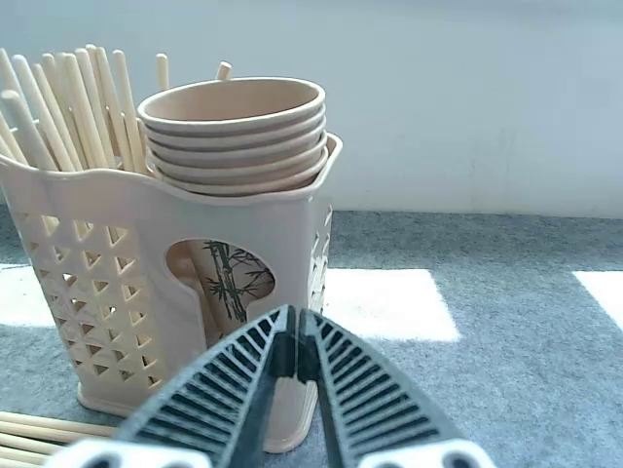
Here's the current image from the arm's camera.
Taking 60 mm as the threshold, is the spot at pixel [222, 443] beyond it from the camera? yes
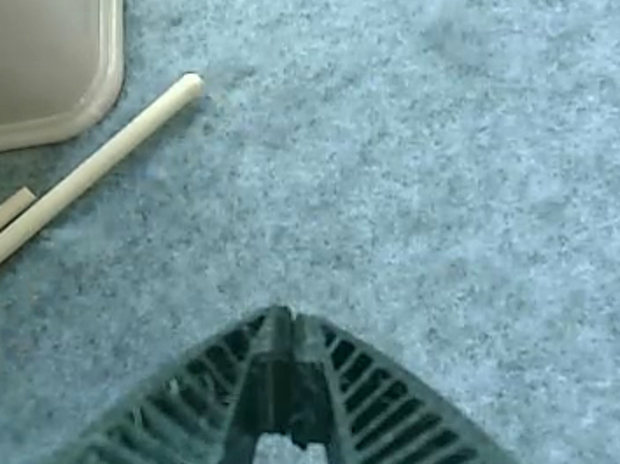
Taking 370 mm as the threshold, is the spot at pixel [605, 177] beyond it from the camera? no
